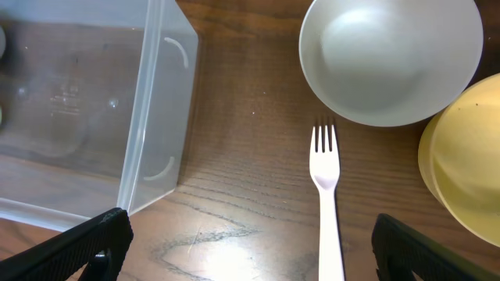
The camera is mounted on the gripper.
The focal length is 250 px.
To face the white bowl at <391, 55> head-on, the hand should translate 12.4 centimetres to the right and 4.7 centimetres up.
Relative to the gripper, the white fork at <326, 195> is on the right.
The along-axis distance from the fingertips to the white fork at <326, 195> works out to 11.1 centimetres.
The forward offset of the white bowl at <391, 55> from the gripper's fingertips along the tool axis is 15.7 centimetres.
To be in line with the yellow bowl at <466, 165>, the fingertips should slide 17.8 centimetres to the right.
